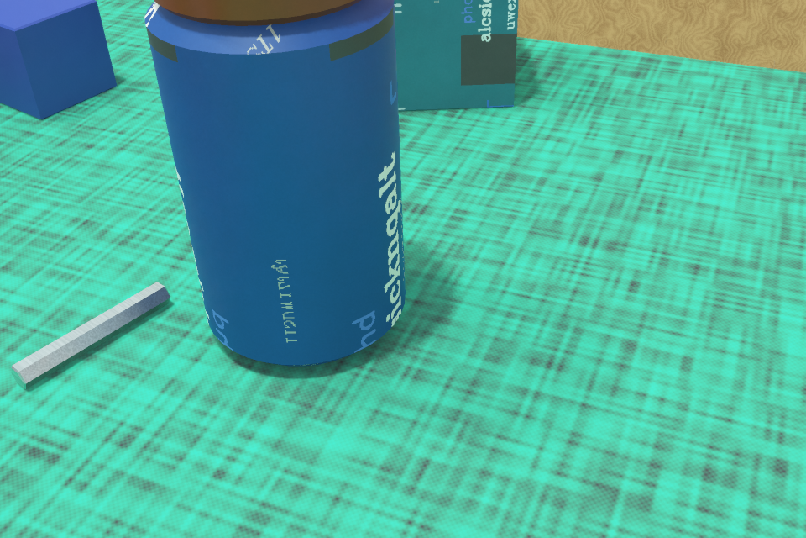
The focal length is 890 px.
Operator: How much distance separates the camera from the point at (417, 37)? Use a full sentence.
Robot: The point at (417, 37) is at a depth of 38.5 centimeters.
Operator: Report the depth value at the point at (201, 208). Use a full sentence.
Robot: The distance from the camera to the point at (201, 208) comes out to 23.9 centimeters.
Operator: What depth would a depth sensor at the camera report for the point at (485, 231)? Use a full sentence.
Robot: The image puts the point at (485, 231) at a depth of 32.5 centimeters.
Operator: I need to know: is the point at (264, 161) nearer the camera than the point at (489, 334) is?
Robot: Yes.
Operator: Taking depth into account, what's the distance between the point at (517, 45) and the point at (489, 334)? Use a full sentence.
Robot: The 3D distance between the point at (517, 45) and the point at (489, 334) comes to 23.2 centimeters.
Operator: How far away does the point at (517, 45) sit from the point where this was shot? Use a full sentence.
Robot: The point at (517, 45) has a depth from the camera of 46.3 centimeters.
